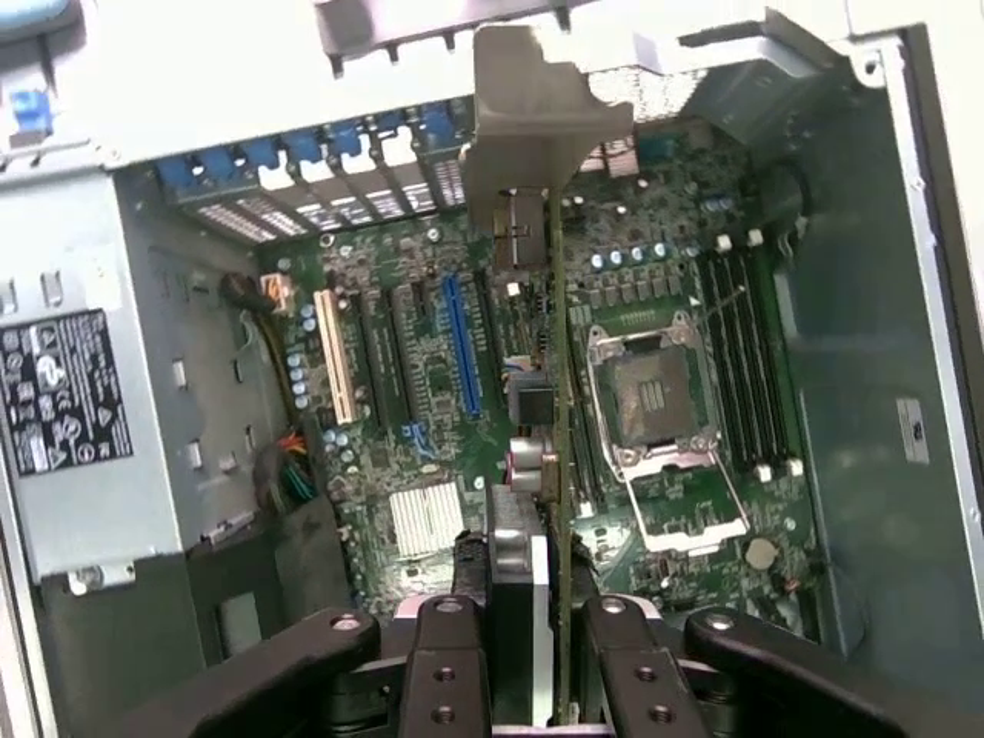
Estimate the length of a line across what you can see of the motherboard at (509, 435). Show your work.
Physical size ≈ 31.0 cm
Edge pixels: (325, 486), (786, 360)
Size in pixels = √((786 - 325)² + (486 - 360)²) = 478 px
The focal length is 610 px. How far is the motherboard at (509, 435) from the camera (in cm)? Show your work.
Distance = focal length × physical size / size in pixels = 610 × 31.0 / 478 = 39.6 cm
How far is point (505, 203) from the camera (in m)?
0.124
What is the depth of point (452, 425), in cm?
39.6
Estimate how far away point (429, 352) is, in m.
0.396
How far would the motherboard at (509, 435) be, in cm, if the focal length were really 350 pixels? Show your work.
Distance = focal length × physical size / size in pixels = 350 × 31.0 / 478 = 22.7 cm
